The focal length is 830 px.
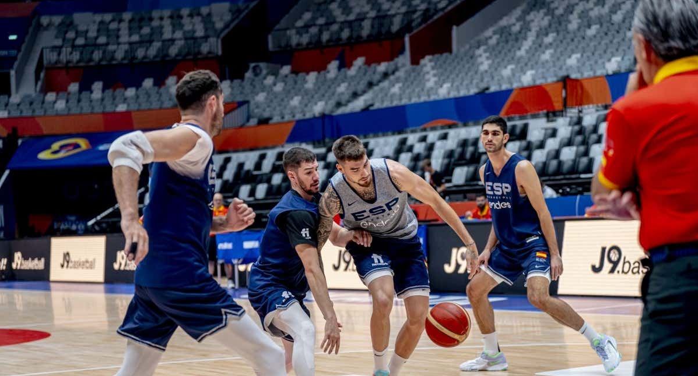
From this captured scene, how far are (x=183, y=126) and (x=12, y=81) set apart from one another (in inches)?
1221

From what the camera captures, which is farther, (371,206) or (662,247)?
(371,206)

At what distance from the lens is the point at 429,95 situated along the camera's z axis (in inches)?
902

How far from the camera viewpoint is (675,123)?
220 cm

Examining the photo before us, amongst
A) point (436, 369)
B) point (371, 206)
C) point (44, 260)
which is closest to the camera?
point (371, 206)

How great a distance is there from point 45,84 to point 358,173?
2985 cm

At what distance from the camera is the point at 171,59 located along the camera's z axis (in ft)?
104

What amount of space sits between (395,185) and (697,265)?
3212 millimetres

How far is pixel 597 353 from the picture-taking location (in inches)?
234

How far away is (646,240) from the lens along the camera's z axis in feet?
7.55

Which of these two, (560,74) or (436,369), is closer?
(436,369)

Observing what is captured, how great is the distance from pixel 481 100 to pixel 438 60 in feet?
22.7

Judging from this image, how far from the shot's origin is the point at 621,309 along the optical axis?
32.6 ft

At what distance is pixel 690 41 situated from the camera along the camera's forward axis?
2.27 m

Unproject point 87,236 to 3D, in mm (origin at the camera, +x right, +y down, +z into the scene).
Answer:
(-5800, 1068, 18393)

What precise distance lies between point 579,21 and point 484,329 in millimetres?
18497

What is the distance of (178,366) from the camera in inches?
264

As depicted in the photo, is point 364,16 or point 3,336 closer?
point 3,336

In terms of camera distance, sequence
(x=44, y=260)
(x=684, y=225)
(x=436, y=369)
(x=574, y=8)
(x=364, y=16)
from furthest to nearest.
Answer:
(x=364, y=16), (x=574, y=8), (x=44, y=260), (x=436, y=369), (x=684, y=225)

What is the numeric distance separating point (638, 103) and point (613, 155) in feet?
0.52

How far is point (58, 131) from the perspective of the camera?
89.5 ft

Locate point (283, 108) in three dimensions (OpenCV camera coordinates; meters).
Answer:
(-2.13, -2.57, 26.75)

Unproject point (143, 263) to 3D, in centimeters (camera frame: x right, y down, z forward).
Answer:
(-88, 33, 356)
